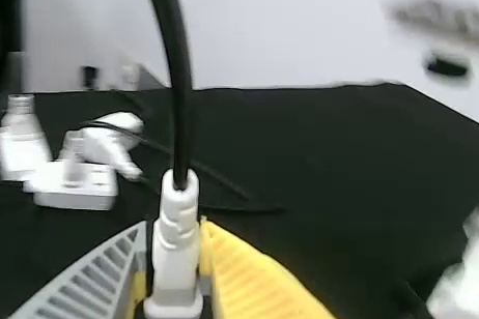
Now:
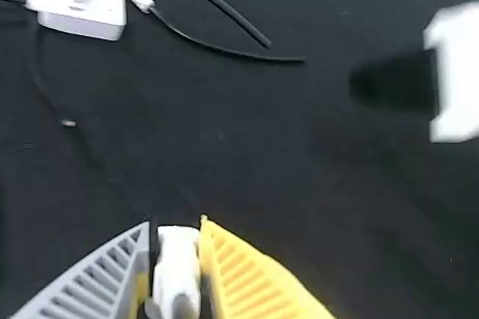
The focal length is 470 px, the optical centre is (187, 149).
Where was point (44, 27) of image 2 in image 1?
[39, 206]
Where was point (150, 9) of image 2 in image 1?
[140, 178]
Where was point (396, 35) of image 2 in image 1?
[368, 175]
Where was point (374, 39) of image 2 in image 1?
[348, 181]
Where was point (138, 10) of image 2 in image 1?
[127, 181]
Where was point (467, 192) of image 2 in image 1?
out of view
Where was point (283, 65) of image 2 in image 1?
[267, 214]
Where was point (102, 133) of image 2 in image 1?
hidden
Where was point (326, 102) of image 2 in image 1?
[313, 244]
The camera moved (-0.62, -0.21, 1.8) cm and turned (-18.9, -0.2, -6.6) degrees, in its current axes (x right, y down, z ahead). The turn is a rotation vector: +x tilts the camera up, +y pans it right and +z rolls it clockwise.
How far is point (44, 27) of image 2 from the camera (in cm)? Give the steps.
Same point in image 1: (39, 206)
Lens distortion: small
With the camera's turn undone = (39, 206) rotated by (18.9, 0.2, 6.6) degrees = (41, 32)
Disparity in y = 32 - 27 = 5 px, too small to triangulate
Estimated depth ≈ 30.6 cm
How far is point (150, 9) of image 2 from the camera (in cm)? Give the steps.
Same point in image 1: (140, 178)
Lens distortion: small
With the camera's turn undone = (140, 178) rotated by (18.9, 0.2, 6.6) degrees = (146, 14)
Disparity in y = 14 - 9 = 5 px, too small to triangulate
Estimated depth ≈ 34.4 cm
